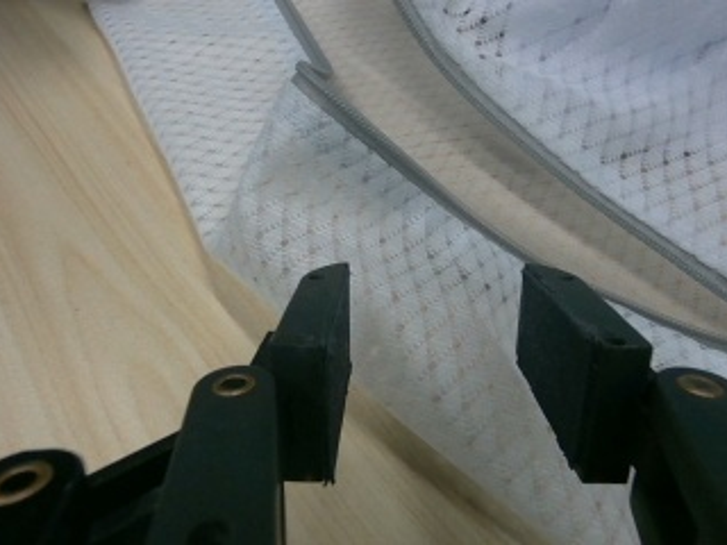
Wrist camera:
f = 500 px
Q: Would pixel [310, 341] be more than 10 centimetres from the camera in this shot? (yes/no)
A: No.
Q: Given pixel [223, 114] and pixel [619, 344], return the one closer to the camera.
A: Pixel [619, 344].
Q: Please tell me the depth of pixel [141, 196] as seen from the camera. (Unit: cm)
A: 16.8 centimetres.
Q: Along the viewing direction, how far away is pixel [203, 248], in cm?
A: 15.4 centimetres.
